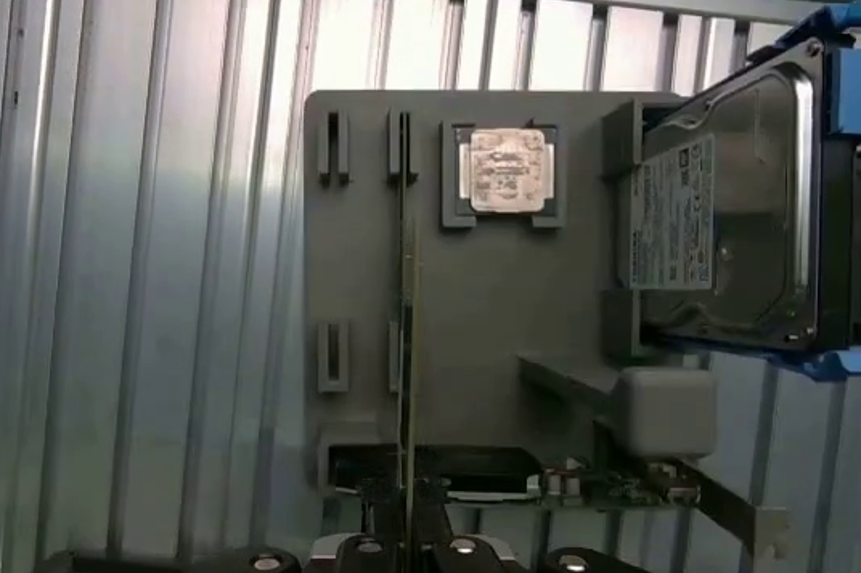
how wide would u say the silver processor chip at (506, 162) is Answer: ~1.9 in.
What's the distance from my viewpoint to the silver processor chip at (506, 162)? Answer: ~12.9 in.
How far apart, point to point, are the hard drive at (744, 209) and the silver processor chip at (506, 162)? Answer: ~4.9 in.
